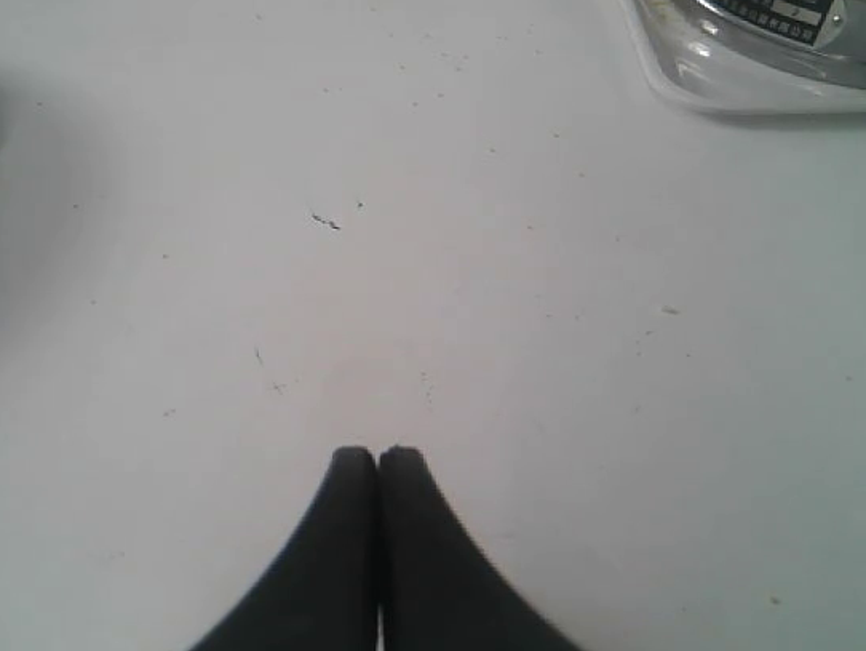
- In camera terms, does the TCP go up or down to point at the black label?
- Up.
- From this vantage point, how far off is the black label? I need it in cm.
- 34.7 centimetres.
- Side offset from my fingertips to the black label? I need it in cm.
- Right: 18.0 centimetres.
